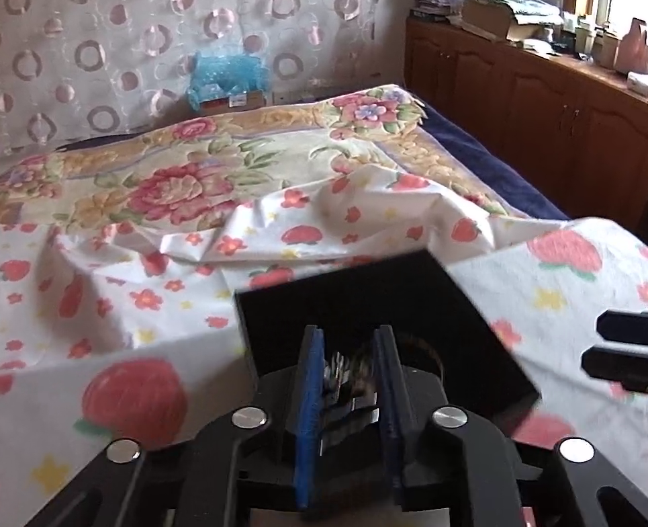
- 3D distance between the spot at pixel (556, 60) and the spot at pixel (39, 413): 1.67 m
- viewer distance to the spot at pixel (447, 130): 1.18 m
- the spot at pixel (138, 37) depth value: 1.52 m
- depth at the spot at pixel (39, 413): 0.22 m
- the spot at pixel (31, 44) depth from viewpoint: 1.31 m
